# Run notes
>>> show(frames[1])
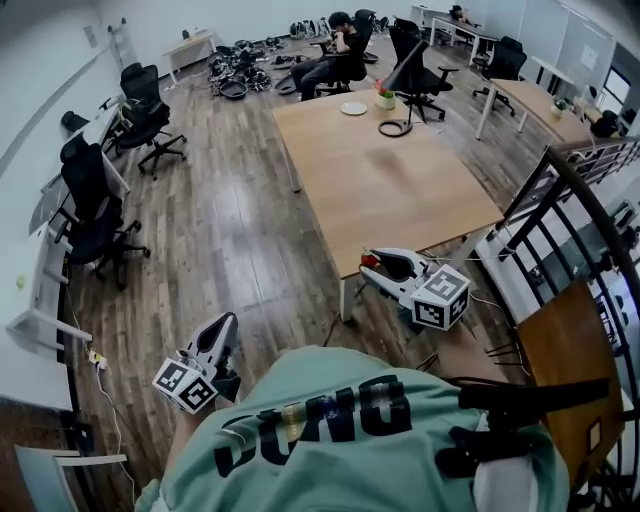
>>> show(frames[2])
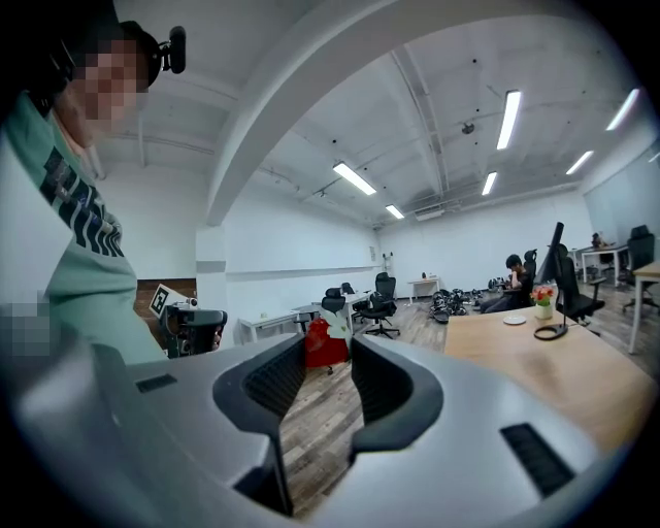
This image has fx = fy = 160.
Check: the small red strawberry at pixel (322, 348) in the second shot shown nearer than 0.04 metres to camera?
No
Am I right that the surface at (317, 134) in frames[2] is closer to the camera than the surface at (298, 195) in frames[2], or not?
Yes
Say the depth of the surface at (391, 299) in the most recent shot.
2.59 metres
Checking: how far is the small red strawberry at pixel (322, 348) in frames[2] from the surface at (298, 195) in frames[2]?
3.60 metres
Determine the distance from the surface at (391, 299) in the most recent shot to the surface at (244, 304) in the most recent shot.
2.48 metres
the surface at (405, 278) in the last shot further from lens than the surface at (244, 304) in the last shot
Yes
